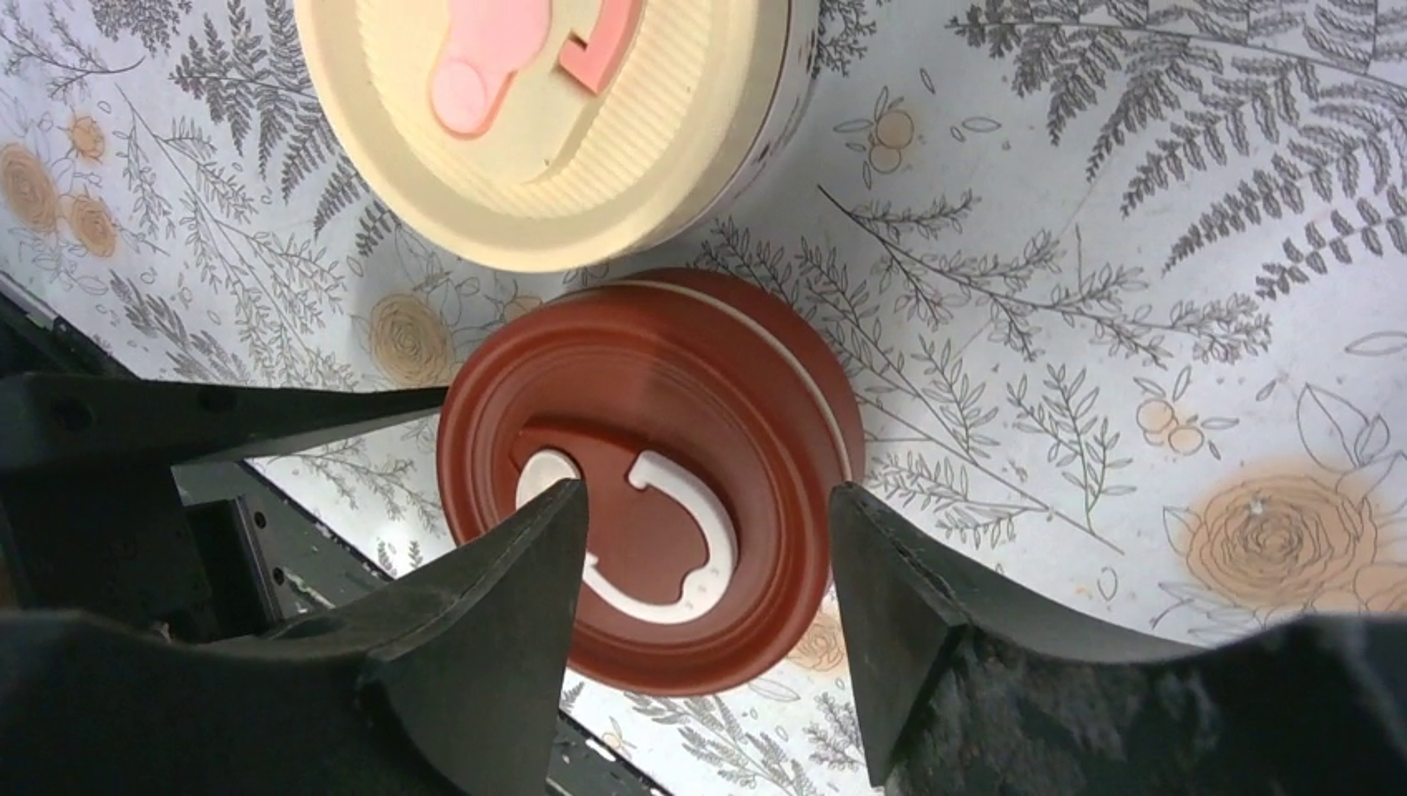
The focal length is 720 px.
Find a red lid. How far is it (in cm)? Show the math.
Pixel: (661, 388)
Endpoints: (525, 315), (807, 624)
Size in the image = sqrt((807 - 525)^2 + (624 - 315)^2) = 418 px
Actual size: about 10.3 cm
Depth = focal length * actual size / size in the image = 720 * 10.3 / 418 = 17.7 cm
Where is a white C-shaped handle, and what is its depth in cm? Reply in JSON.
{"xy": [657, 473], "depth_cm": 17.4}
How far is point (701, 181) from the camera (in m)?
0.15
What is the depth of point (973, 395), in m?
0.21
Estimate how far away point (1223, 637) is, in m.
0.21
